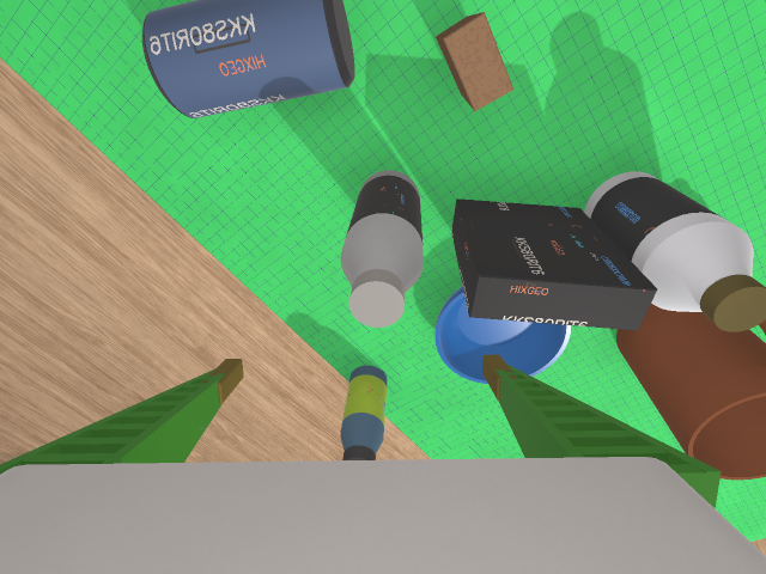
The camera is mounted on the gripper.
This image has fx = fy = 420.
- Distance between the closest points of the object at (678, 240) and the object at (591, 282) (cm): 0.5
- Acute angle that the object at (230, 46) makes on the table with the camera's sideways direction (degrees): 11
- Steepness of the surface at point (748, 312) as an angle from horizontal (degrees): 0
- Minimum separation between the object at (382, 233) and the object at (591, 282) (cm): 3.1
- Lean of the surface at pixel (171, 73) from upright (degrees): 84
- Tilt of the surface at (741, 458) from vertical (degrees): 0
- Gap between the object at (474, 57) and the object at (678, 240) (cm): 12.8
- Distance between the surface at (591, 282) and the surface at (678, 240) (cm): 6.1
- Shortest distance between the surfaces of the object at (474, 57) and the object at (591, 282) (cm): 8.2
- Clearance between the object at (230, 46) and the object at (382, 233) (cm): 7.0
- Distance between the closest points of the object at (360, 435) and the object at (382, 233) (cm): 16.4
